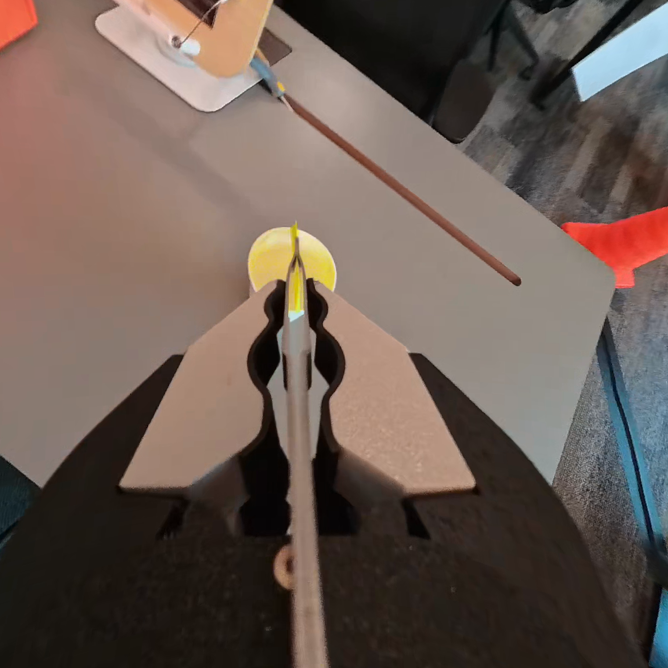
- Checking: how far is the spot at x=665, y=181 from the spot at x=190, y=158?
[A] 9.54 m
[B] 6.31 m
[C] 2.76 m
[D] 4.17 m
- [C]
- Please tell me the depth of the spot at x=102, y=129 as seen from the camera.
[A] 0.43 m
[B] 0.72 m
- [A]
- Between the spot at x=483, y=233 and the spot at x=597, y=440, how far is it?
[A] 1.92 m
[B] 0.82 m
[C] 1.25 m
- [C]
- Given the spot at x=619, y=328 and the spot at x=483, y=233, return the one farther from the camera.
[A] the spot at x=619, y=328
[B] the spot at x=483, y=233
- [A]
